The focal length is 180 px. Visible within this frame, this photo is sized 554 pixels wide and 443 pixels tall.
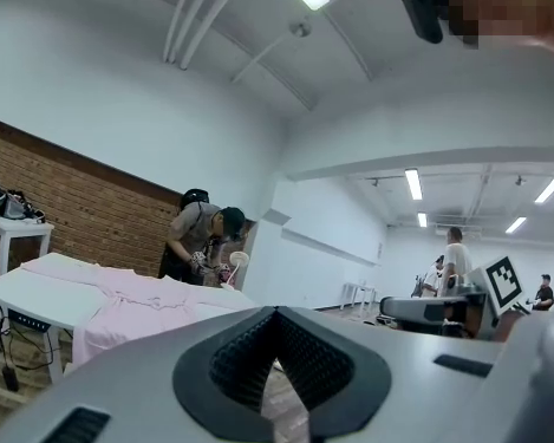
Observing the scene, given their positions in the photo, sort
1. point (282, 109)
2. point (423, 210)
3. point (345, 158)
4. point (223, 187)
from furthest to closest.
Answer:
point (423, 210) > point (282, 109) > point (223, 187) > point (345, 158)

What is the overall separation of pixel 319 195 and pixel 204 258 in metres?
2.489

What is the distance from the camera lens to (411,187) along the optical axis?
290.5 centimetres

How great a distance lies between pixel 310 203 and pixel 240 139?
158.6 centimetres

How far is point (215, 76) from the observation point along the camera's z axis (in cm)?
178.1

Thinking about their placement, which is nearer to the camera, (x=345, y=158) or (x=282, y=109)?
(x=345, y=158)

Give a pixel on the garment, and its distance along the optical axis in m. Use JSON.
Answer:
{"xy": [136, 293], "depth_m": 0.600}

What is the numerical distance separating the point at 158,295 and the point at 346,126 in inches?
86.89

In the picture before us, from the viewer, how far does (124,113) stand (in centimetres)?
121.9

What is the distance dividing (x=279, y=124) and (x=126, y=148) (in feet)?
6.662

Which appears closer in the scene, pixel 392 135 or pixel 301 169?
pixel 392 135

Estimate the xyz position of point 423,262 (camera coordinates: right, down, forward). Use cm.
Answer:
(410.2, 115.7, 413.3)

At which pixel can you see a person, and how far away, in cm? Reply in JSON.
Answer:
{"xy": [201, 233], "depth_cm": 136.1}

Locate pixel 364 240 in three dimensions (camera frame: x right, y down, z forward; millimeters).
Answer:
(2436, 527, 4681)

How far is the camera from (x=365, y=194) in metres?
4.311

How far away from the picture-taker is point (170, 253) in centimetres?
132.6

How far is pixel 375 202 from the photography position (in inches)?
180.09

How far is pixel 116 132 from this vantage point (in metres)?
1.201

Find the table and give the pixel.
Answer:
(31, 306)

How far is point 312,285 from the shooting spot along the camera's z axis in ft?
11.224
